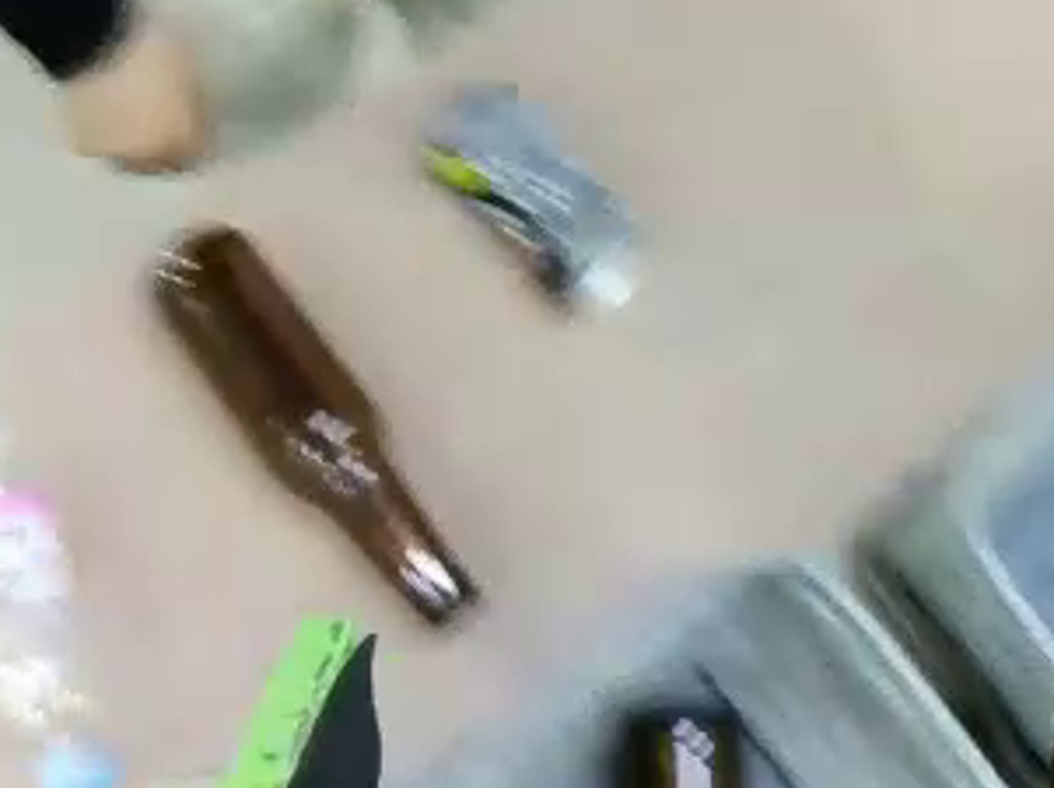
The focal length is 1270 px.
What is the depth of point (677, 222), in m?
0.613
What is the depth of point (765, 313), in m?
0.602
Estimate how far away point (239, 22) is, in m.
0.746
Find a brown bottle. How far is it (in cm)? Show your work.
Location: (260, 351)
Edge pixels: (175, 242), (453, 612)
Span in the image = sqrt((453 - 175)^2 + (612 - 242)^2) = 463 px
Real span: about 19.6 cm
Depth = focal length * real span / span in the image = 1270 * 19.6 / 463 = 53.8 cm
